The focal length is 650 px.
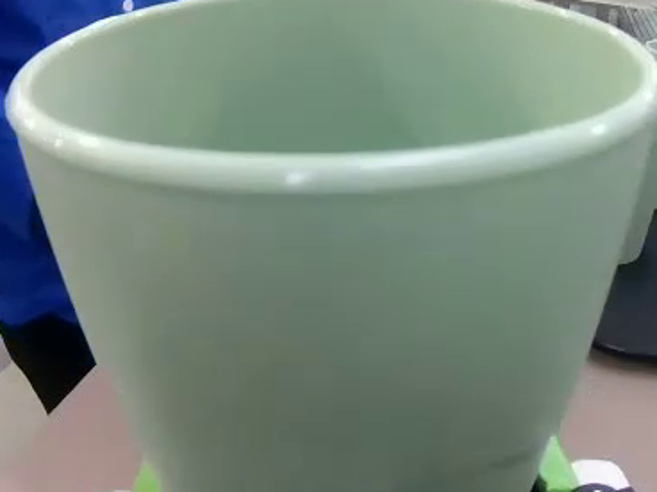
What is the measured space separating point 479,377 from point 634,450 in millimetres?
344

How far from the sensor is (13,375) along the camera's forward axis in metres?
1.718

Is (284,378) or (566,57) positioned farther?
(566,57)

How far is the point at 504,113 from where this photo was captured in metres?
0.103

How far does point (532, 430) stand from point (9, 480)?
1.145ft

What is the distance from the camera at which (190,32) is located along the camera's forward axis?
0.331 feet

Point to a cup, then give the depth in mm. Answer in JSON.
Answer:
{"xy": [341, 302], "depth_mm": 55}

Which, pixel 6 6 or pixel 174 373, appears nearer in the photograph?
pixel 174 373

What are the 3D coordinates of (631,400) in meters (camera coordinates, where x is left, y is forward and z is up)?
(-0.195, 0.381, -0.103)

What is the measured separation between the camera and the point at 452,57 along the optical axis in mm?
106

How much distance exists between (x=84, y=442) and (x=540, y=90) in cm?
35.0

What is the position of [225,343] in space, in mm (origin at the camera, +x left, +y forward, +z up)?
(10, 59, -9)

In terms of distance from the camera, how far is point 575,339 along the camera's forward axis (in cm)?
7.2

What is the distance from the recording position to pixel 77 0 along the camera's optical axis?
538mm

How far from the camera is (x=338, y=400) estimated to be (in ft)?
0.206

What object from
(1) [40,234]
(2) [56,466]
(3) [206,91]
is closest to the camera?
(3) [206,91]

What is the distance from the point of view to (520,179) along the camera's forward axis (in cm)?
5.1

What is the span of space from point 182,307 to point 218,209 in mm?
12
